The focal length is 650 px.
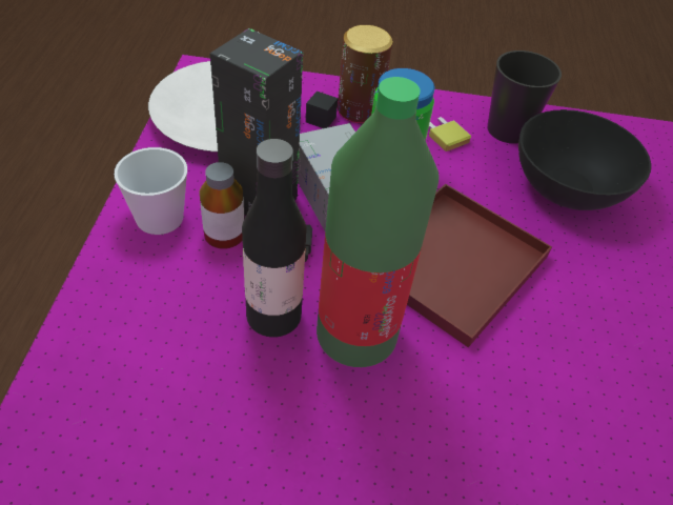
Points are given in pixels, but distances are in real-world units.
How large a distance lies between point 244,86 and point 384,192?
0.242m

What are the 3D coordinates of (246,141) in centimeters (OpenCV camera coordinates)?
(-9.8, -12.1, 71.2)

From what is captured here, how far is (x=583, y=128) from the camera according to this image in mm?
900

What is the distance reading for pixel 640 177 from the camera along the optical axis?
0.832m

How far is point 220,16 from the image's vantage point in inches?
106.57

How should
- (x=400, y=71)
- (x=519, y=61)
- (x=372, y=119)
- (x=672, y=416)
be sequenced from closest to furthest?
(x=372, y=119)
(x=672, y=416)
(x=400, y=71)
(x=519, y=61)

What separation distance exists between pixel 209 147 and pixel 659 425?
24.17 inches

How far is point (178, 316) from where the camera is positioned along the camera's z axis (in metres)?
0.700

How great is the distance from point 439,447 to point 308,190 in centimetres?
35.3

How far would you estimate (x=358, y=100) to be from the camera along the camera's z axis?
35.78 inches

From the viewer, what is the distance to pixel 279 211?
56.9 cm

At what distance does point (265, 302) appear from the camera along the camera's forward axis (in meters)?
0.646

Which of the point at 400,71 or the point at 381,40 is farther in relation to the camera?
the point at 381,40

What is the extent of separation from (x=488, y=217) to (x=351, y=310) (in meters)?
0.299

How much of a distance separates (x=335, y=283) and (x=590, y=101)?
87.76 inches

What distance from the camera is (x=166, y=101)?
3.015 feet

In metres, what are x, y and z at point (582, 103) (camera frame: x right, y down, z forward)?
(0.938, -0.568, 2.487)

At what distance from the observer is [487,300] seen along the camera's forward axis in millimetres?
742

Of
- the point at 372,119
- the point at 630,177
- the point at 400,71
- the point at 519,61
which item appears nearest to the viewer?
the point at 372,119

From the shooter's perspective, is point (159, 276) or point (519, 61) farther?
point (519, 61)

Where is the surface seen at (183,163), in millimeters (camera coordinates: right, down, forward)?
(-176, -102, 747)

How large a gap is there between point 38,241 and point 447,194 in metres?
1.401
